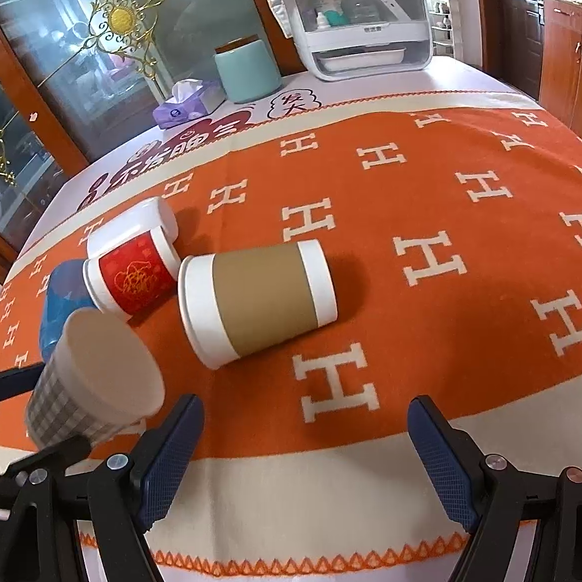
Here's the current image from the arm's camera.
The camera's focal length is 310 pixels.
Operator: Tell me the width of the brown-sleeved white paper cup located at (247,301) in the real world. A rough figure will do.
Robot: 61 millimetres
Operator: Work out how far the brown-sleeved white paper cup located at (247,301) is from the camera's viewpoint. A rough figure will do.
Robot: 170 millimetres
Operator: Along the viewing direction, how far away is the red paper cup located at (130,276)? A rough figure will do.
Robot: 223 millimetres
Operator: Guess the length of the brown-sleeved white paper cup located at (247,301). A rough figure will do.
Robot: 88 millimetres
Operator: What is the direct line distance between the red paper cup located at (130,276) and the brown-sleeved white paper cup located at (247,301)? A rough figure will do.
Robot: 127 millimetres
